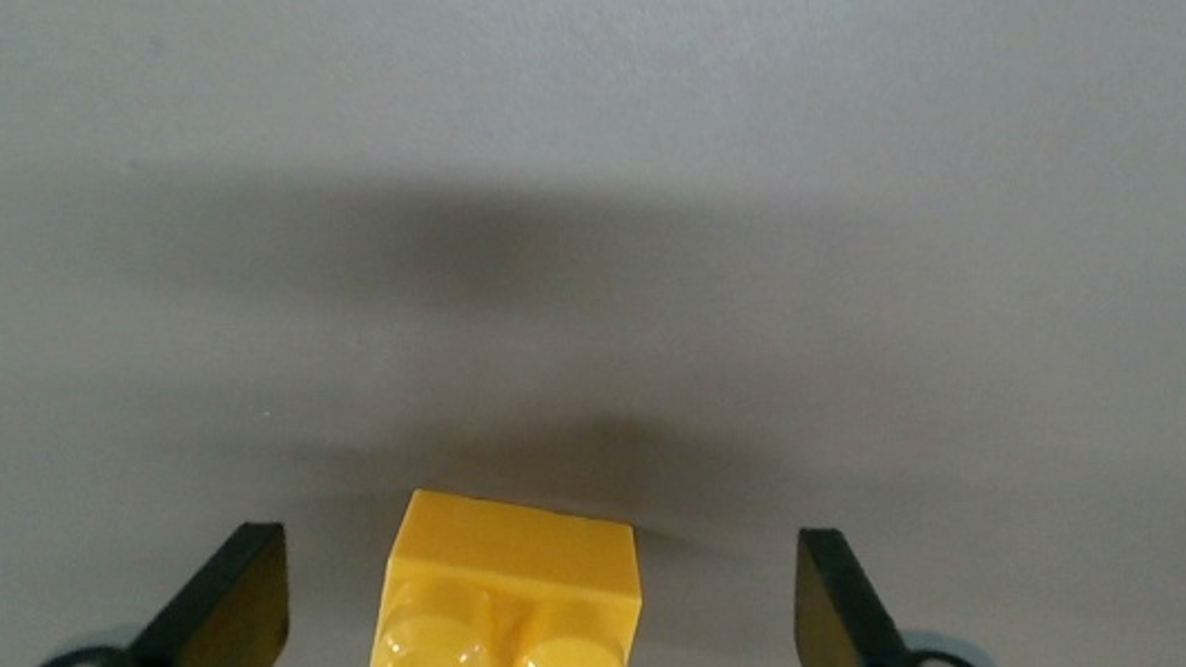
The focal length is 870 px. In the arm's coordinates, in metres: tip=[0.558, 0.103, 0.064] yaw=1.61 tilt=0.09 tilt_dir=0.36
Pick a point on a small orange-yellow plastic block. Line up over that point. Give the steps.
Small orange-yellow plastic block: at (511, 598)
Where the gripper would land: (554, 400)
Gap right in the image ≈ -0.010 m
Gap up in the image ≈ -0.036 m
Image right, in the arm's axes = (cos(yaw), sin(yaw)) = (cos(1.61), sin(1.61)) = (-0.039, 0.999)
Image up, in the arm's axes = (-sin(yaw), cos(yaw)) = (-0.999, -0.039)
Move = gap right × image right + gap up × image up = -0.010 × (-0.039, 0.999) + (-0.036) × (-0.999, -0.039) = (0.036, -0.009) m
New position = tip + move = (0.558, 0.103) + (0.036, -0.009) = (0.594, 0.094) m
Length of the move = √(0.036² + (-0.009)²) = 0.037 m
Lined up before moving (within 0.02 m)? 0.037 ≥ 0.02, so no
